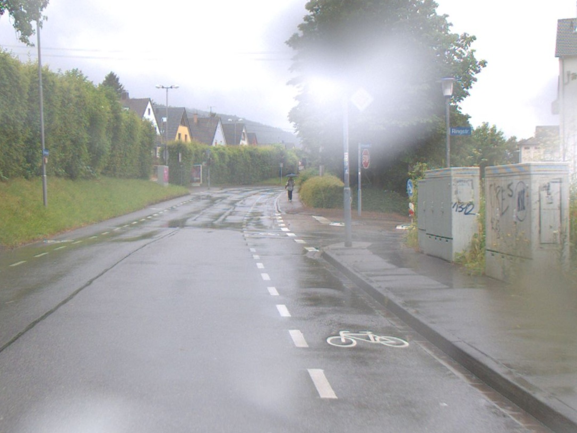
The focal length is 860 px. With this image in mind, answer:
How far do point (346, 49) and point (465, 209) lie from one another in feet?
89.9

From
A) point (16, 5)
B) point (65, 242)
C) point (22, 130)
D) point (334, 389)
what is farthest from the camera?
point (22, 130)

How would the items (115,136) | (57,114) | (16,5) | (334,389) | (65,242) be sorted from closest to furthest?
(334,389)
(16,5)
(65,242)
(57,114)
(115,136)

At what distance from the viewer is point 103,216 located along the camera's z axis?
111 feet

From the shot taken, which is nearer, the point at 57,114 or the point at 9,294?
the point at 9,294

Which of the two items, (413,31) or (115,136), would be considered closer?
(413,31)

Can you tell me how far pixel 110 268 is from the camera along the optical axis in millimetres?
14896

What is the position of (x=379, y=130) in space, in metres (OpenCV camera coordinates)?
(5.02, -4.57, 48.17)

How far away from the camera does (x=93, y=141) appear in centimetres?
4651

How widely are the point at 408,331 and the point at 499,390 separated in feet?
7.74

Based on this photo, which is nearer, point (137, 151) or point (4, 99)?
point (4, 99)

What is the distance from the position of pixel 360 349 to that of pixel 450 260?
25.2 ft

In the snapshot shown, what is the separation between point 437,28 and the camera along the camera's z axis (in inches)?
1879

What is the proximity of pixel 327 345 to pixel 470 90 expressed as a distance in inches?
1474

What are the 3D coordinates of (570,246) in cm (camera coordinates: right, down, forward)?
(364, 36, 1150)

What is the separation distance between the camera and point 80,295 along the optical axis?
36.9ft

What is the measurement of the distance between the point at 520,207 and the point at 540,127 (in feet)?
12.7

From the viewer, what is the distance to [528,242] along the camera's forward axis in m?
11.8

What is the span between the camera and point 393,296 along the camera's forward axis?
37.1ft

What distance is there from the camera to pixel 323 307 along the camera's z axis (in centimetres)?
1069

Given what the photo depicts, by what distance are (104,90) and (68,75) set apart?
481 centimetres

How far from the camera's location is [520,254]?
1202cm

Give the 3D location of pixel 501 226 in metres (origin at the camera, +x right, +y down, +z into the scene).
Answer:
(3.12, 0.13, 12.93)
